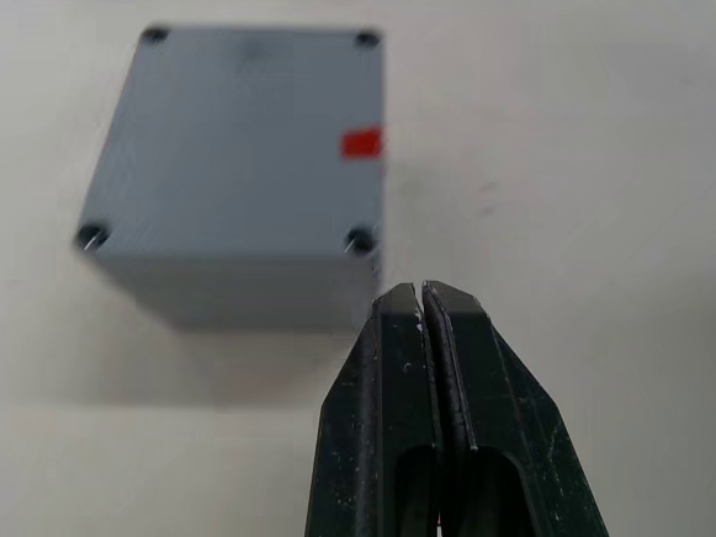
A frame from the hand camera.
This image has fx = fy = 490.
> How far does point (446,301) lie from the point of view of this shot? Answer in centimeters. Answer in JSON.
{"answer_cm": 7.8}
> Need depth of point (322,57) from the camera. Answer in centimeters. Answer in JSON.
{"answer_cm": 13.8}
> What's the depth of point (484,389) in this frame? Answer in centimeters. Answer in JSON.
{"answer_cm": 6.3}
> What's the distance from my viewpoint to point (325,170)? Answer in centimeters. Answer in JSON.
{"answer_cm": 12.1}
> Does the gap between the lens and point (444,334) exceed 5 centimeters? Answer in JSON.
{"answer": true}
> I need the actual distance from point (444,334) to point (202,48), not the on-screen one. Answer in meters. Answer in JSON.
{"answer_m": 0.116}
